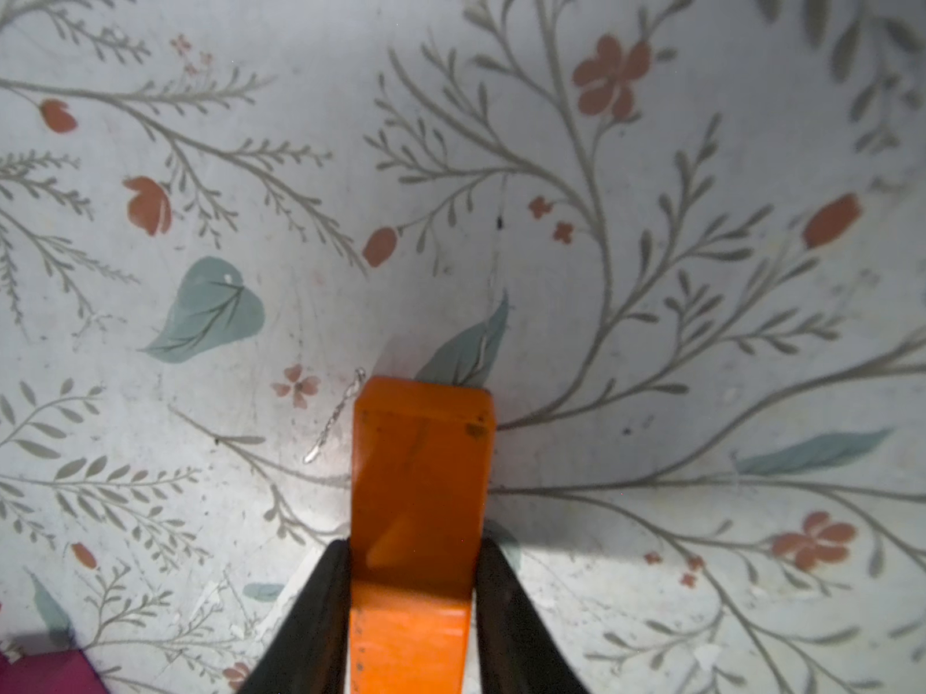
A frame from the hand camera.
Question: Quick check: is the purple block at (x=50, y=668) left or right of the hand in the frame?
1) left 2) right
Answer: 1) left

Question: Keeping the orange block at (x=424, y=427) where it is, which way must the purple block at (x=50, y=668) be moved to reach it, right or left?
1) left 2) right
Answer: 2) right

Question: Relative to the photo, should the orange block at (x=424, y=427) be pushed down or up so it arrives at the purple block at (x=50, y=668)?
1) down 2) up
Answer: 1) down

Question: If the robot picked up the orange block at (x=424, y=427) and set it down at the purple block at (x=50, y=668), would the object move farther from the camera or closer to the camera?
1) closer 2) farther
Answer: 2) farther

